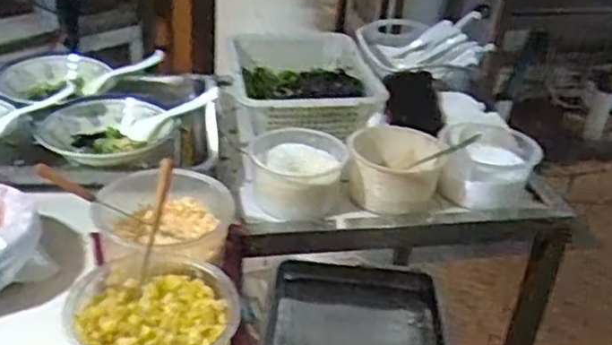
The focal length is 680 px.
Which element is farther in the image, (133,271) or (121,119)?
(121,119)

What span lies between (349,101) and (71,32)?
1625mm

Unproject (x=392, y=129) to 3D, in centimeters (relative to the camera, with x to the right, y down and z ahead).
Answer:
(13.0, -6.5, 104.2)

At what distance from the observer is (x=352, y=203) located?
98.8 centimetres

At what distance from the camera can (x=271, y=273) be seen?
1.538 metres

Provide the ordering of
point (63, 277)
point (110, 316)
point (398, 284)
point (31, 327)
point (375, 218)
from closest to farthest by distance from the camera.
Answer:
point (110, 316) < point (31, 327) < point (63, 277) < point (375, 218) < point (398, 284)

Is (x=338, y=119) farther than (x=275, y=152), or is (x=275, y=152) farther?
(x=338, y=119)

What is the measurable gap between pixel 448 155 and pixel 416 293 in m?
0.658

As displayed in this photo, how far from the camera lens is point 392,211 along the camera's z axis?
94.2 centimetres

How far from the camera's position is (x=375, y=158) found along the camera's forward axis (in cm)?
105.3

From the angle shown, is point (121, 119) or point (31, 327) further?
point (121, 119)

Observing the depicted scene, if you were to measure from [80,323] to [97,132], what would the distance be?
1.415 feet

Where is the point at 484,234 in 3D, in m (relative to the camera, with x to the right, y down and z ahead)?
(0.251, 0.087, 0.986)

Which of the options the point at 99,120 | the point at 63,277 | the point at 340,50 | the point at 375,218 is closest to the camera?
the point at 63,277

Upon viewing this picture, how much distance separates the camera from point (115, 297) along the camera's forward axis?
2.123 ft

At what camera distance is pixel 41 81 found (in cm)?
114.7

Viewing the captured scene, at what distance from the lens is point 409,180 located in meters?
0.922

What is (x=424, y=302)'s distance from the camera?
1534 mm

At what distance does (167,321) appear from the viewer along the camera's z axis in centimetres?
63.7

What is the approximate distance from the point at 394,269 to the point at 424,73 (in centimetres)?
52.2

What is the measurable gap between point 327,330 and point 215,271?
2.467 feet

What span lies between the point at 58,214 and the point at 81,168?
96 millimetres

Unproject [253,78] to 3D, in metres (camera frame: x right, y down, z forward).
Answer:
(-0.103, -0.182, 1.319)
